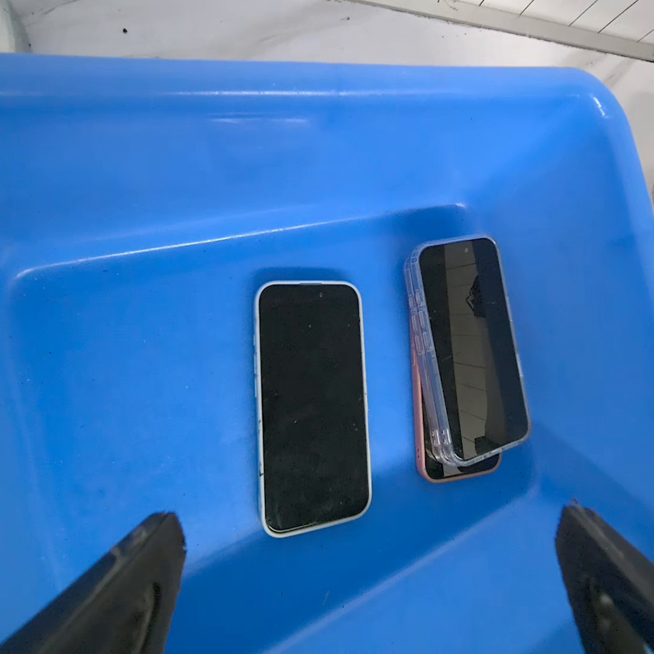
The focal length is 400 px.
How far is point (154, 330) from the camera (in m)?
0.239
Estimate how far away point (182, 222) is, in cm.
23.9
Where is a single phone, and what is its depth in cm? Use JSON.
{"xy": [314, 407], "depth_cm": 26.8}
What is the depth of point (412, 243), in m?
0.317
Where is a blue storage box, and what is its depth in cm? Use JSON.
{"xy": [201, 146], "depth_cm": 17.5}
